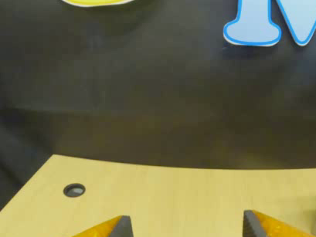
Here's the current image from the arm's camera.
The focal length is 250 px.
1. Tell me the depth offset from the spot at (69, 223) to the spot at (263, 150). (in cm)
The front-to-back separation from the spot at (69, 223) back to the spot at (263, 150) is 12 cm.
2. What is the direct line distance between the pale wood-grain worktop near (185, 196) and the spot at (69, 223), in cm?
The spot at (69, 223) lies at a distance from the pale wood-grain worktop near (185, 196) of about 27 cm.
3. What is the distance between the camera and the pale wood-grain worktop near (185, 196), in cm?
The estimated depth of the pale wood-grain worktop near (185, 196) from the camera is 54 cm.
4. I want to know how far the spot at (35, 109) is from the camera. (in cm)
The range from the camera to the spot at (35, 109) is 62 cm.
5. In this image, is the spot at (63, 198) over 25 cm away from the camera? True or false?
True
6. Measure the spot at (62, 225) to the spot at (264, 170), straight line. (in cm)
The Euclidean distance from the spot at (62, 225) to the spot at (264, 170) measures 52 cm.
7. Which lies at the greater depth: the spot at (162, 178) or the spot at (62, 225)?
Comparing how far the spot at (162, 178) and the spot at (62, 225) are from the camera, the farther is the spot at (162, 178).
